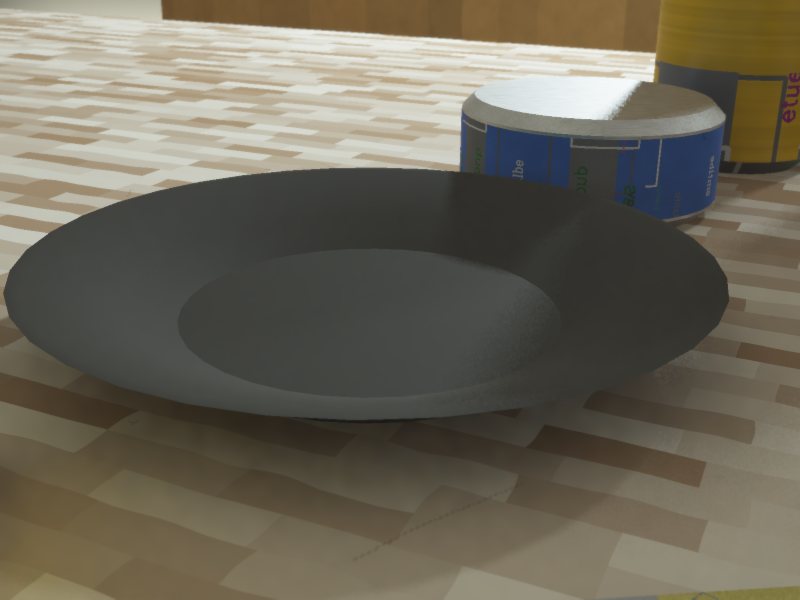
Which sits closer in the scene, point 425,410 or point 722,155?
point 425,410

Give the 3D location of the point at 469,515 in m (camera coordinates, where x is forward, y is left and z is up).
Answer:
(0.164, -0.011, -0.036)

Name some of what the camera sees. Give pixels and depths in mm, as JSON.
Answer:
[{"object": "can", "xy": [599, 140], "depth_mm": 289}]

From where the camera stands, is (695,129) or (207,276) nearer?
(207,276)

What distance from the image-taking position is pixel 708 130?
0.300 metres

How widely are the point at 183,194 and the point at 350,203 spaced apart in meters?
0.047

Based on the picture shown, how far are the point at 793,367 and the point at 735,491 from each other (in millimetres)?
57

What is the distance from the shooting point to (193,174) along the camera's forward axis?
36.5 cm

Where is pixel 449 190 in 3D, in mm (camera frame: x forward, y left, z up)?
(292, -15, 32)

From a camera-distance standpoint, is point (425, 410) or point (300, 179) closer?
point (425, 410)

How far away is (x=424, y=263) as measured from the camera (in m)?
0.266

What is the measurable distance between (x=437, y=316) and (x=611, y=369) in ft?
0.204

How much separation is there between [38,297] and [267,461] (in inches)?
2.57

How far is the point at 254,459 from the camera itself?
180mm

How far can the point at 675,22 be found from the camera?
365 mm

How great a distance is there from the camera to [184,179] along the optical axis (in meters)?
0.358

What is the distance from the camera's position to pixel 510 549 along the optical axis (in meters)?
0.156

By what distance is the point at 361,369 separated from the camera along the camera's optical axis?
0.674ft
